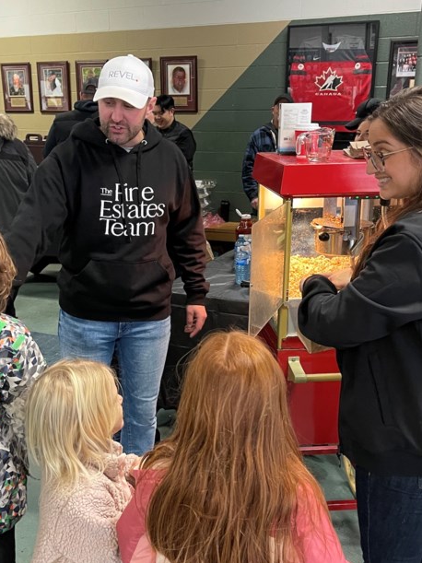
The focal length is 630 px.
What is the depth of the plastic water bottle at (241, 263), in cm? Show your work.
Opposite edges: (243, 234), (241, 285)
Real size ≈ 25.0 cm
Apparent size = √((243 - 241)² + (285 - 234)²) = 51 px
Distance from the camera = focal length · real size / apparent size = 630 · 25.0 / 51 = 308.8 cm
